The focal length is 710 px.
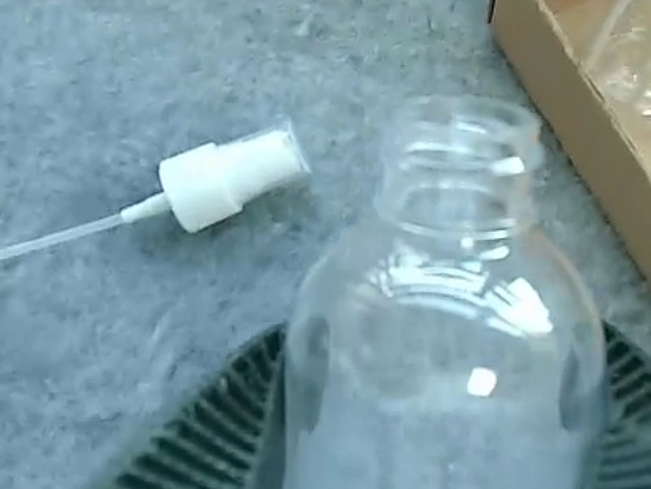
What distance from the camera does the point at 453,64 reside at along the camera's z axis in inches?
9.64

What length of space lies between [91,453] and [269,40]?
0.146 meters

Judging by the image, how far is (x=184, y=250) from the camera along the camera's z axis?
226mm

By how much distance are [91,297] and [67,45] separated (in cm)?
10.0

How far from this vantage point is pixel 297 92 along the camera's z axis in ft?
0.809

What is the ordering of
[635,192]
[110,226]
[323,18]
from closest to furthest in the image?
[635,192]
[110,226]
[323,18]

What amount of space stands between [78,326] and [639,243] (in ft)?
0.538

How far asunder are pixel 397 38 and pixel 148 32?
0.298 feet

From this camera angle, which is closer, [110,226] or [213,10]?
[110,226]

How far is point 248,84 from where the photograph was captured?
0.250 metres

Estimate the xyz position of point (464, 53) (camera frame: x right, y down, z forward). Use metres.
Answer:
(0.049, -0.068, 0.246)

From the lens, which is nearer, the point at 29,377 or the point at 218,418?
the point at 218,418

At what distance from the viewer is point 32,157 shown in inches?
9.68

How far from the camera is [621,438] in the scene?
0.095m

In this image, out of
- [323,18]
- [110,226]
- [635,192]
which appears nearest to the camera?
[635,192]

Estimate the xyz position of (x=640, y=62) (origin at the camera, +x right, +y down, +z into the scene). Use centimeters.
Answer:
(10.8, -6.2, 23.4)

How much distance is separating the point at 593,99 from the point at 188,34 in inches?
5.81

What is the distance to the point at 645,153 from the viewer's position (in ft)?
0.724

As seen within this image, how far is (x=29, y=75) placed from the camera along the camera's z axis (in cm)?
26.1

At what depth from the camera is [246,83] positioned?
0.250 meters

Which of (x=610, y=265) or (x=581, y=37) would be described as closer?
(x=610, y=265)

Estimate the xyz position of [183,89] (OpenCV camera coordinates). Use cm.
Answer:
(-4.9, -5.4, 25.2)

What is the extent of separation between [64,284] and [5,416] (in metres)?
0.039
